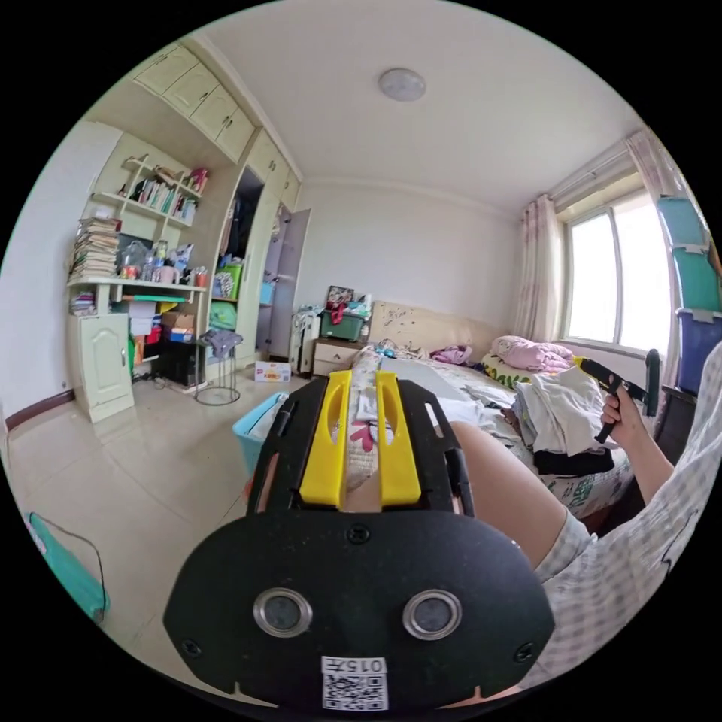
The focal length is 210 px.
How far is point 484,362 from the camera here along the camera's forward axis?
2.216m

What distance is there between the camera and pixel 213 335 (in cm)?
139.6

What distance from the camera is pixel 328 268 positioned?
2767 millimetres

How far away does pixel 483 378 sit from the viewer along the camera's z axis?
1.849 metres

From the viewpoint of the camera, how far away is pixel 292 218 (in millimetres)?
2589

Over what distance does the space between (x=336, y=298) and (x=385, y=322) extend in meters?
0.754

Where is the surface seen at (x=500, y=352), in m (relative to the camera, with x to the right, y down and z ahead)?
(1.446, -0.163, 1.985)

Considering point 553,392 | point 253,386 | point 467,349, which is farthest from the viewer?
point 467,349

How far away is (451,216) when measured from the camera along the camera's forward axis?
250.4 cm

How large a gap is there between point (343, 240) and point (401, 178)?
1312 millimetres

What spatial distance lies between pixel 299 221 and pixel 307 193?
564 mm

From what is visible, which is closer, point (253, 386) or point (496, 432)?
point (496, 432)

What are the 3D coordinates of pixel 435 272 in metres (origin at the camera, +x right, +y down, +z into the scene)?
(0.987, -1.326, 2.685)

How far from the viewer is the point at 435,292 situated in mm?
2730

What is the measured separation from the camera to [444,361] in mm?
2533

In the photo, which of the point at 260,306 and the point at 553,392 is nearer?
the point at 553,392

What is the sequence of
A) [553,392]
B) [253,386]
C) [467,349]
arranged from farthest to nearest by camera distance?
[467,349] > [253,386] > [553,392]

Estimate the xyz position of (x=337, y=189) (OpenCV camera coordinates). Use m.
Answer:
(-0.425, -2.712, 2.518)

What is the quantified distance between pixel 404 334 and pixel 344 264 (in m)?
1.292

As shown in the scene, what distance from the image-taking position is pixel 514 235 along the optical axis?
244.7cm

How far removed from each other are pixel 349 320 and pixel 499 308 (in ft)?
7.230

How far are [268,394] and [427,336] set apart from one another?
6.917 feet

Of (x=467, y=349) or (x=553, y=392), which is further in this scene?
(x=467, y=349)
